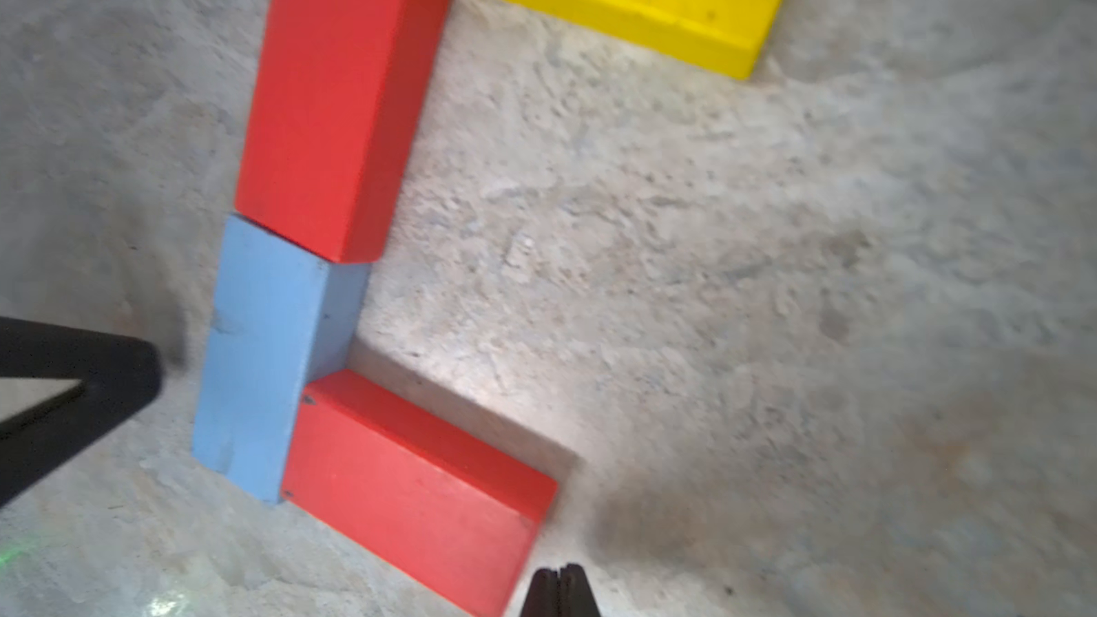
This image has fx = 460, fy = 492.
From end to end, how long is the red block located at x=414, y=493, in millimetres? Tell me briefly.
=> Approximately 61 millimeters.
